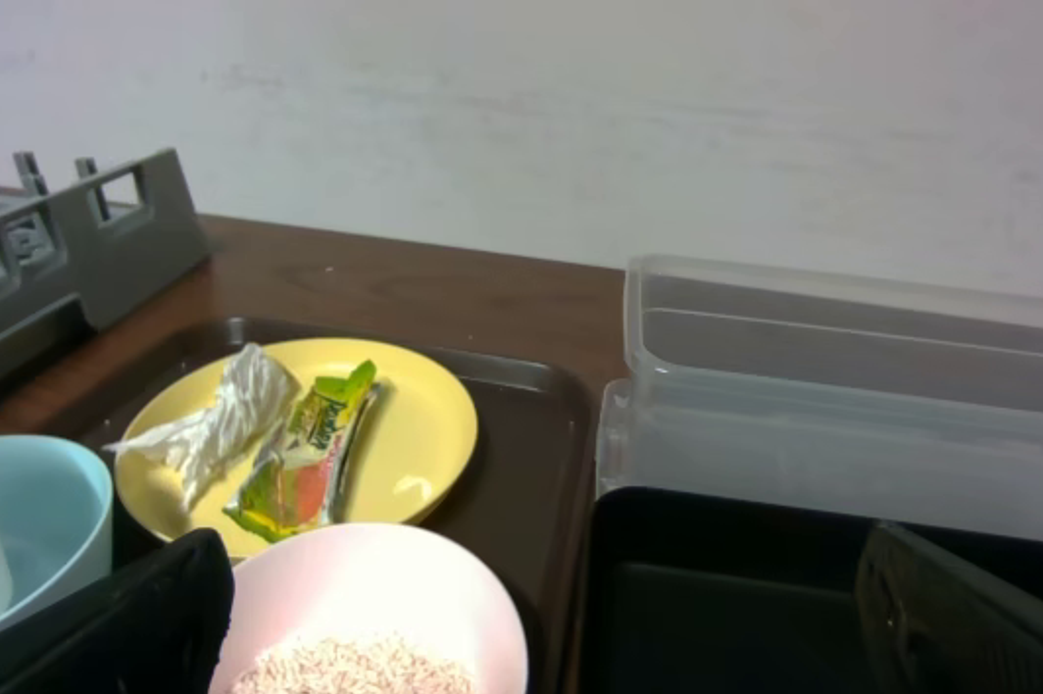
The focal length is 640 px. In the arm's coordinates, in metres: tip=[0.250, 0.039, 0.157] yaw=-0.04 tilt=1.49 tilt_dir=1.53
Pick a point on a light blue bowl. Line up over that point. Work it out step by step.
Light blue bowl: at (48, 487)
Going straight down, the gripper lands: below the picture
Error right in the picture ≈ -0.217 m
Error up in the picture ≈ 0.152 m
Picture right, in the arm's axes = (cos(yaw), sin(yaw)) = (cos(-0.04), sin(-0.04)) = (0.999, -0.040)
Picture up, in the arm's axes = (-sin(yaw), cos(yaw)) = (0.040, 0.999)
Move = error right * picture right + error up * picture up = -0.217 * (0.999, -0.040) + 0.152 * (0.040, 0.999) = (-0.211, 0.161) m
New position = tip + move = (0.250, 0.039) + (-0.211, 0.161) = (0.039, 0.200) m
Length of the move = sqrt((-0.211)^2 + 0.161^2) = 0.265 m
Lined up to begin with (within 0.02 m)? 0.265 >= 0.02, so no
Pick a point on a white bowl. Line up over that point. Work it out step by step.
White bowl: at (351, 581)
Going straight down, the gripper lands: below the picture
Error right in the picture ≈ -0.069 m
Error up in the picture ≈ 0.112 m
Picture right, in the arm's axes = (cos(yaw), sin(yaw)) = (cos(-0.04), sin(-0.04)) = (0.999, -0.040)
Picture up, in the arm's axes = (-sin(yaw), cos(yaw)) = (0.040, 0.999)
Move = error right * picture right + error up * picture up = -0.069 * (0.999, -0.040) + 0.112 * (0.040, 0.999) = (-0.064, 0.115) m
New position = tip + move = (0.250, 0.039) + (-0.064, 0.115) = (0.186, 0.154) m
Length of the move = sqrt((-0.064)^2 + 0.115^2) = 0.132 m
Lined up to begin with (within 0.02 m)? 0.132 >= 0.02, so no
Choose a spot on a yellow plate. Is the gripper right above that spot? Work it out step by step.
Yellow plate: at (416, 434)
Going straight down, the gripper lands: below the picture
Error right in the picture ≈ -0.064 m
Error up in the picture ≈ 0.237 m
Picture right, in the arm's axes = (cos(yaw), sin(yaw)) = (cos(-0.04), sin(-0.04)) = (0.999, -0.040)
Picture up, in the arm's axes = (-sin(yaw), cos(yaw)) = (0.040, 0.999)
Move = error right * picture right + error up * picture up = -0.064 * (0.999, -0.040) + 0.237 * (0.040, 0.999) = (-0.054, 0.239) m
New position = tip + move = (0.250, 0.039) + (-0.054, 0.239) = (0.196, 0.278) m
Length of the move = sqrt((-0.054)^2 + 0.239^2) = 0.245 m
Lined up (within 0.02 m)? 0.245 >= 0.02, so no
